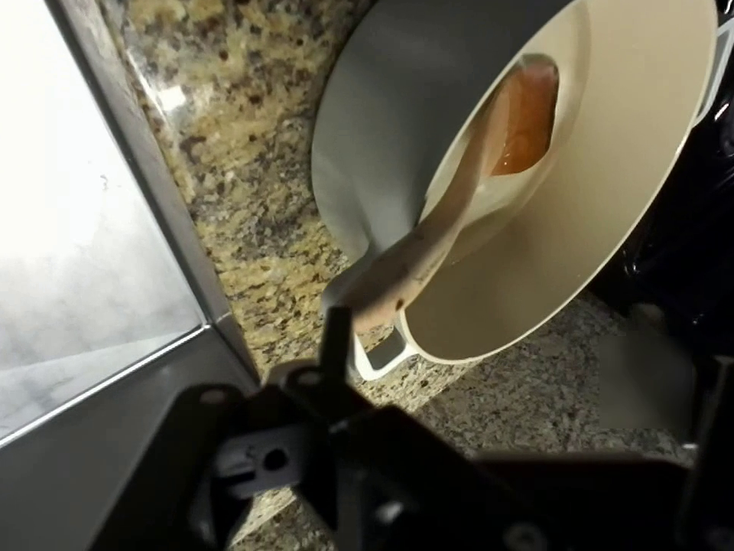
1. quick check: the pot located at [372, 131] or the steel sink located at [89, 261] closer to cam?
the pot
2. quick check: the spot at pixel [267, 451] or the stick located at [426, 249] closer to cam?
the spot at pixel [267, 451]
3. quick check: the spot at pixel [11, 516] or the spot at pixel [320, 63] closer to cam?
the spot at pixel [320, 63]
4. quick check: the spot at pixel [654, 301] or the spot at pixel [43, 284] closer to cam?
the spot at pixel [43, 284]
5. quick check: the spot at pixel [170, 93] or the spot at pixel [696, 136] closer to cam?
the spot at pixel [170, 93]
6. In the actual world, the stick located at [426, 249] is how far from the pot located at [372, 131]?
3.1 inches
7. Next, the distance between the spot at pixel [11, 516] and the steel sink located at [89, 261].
8.7 inches
